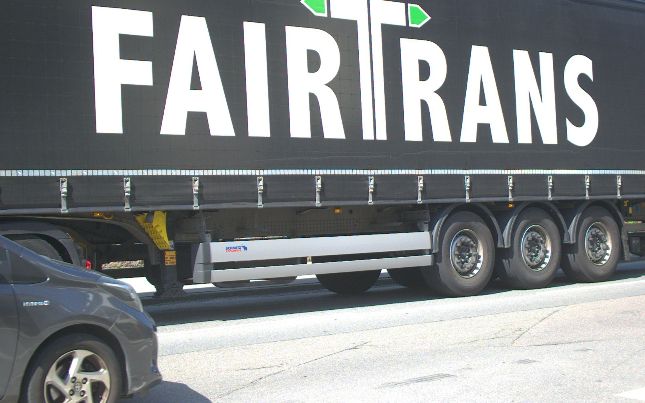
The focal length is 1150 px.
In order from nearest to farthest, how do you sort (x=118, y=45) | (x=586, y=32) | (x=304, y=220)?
(x=118, y=45) → (x=304, y=220) → (x=586, y=32)

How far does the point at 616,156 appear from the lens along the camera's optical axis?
15674mm

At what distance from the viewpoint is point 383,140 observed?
42.9 ft

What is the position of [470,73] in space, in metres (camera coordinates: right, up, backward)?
(1.84, 1.51, -14.04)

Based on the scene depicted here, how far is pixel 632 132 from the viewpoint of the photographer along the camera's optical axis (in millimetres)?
16002

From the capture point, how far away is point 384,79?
42.9 feet

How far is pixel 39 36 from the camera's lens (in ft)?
33.8

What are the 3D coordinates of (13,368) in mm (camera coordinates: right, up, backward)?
(-1652, -913, -6190)

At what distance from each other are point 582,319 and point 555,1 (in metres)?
5.18

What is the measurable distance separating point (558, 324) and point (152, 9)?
4.97 m

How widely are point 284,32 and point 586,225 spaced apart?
5.51m

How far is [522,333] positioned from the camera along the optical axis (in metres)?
10.7

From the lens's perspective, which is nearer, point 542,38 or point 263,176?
point 263,176

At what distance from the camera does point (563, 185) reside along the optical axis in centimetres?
1496

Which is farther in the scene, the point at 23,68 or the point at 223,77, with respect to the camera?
the point at 223,77

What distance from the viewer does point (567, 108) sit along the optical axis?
15160 mm

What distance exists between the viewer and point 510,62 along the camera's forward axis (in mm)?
14528

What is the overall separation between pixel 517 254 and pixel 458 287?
1147mm

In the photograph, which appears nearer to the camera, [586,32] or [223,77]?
[223,77]

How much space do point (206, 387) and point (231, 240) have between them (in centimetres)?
422

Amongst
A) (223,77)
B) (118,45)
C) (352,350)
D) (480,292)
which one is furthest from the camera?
(480,292)

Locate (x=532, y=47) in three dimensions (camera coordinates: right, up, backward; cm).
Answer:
(272, 190, -1474)

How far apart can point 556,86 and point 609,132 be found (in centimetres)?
121
